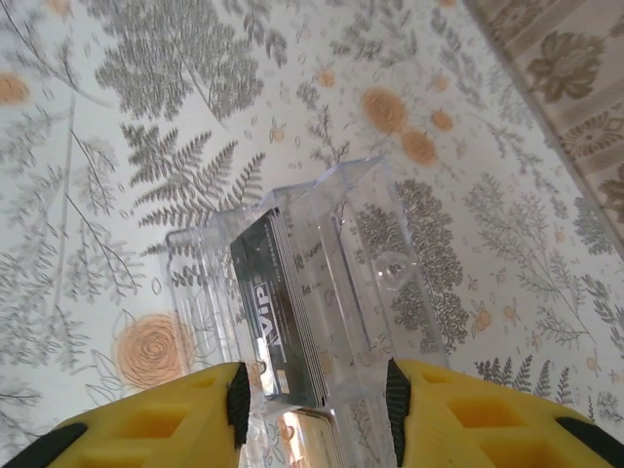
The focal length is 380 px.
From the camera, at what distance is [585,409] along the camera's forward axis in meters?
0.30

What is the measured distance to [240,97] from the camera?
266 millimetres

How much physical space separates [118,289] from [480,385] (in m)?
0.20

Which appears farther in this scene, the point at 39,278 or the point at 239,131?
the point at 239,131

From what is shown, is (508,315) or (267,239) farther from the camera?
(508,315)

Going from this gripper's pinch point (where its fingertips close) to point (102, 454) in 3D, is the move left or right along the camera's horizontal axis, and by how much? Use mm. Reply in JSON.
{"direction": "left", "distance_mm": 33}

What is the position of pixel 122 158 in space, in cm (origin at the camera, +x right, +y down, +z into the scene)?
(-11.7, -4.6, 23.0)

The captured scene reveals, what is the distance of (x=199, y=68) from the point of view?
10.29 inches

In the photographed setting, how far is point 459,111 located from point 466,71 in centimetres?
4.7

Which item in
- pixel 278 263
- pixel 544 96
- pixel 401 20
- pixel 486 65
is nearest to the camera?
pixel 278 263

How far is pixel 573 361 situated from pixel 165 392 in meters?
0.34

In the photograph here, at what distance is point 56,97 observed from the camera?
0.743ft

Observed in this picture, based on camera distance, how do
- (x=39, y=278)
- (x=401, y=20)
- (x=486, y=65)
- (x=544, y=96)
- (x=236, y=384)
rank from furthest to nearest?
(x=544, y=96) → (x=486, y=65) → (x=401, y=20) → (x=39, y=278) → (x=236, y=384)

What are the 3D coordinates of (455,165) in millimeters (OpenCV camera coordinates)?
(117, -57, 315)

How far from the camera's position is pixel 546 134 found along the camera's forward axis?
1.186 ft

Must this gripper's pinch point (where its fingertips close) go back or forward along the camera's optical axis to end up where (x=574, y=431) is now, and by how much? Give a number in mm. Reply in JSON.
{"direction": "back", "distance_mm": 34}

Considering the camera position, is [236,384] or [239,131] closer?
[236,384]

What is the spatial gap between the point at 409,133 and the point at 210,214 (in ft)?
0.57

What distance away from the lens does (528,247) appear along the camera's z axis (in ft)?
1.05

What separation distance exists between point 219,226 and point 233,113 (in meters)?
0.08

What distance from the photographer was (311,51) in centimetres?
29.6

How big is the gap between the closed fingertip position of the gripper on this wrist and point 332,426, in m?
0.08

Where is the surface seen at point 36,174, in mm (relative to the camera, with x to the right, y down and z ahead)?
(-158, -34, 213)

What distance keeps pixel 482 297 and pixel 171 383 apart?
265 millimetres

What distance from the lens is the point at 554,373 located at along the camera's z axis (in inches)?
11.61

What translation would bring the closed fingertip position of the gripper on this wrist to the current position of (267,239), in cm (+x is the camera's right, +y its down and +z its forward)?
(-2.3, -3.3, 8.1)

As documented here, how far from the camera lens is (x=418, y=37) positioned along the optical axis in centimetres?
33.9
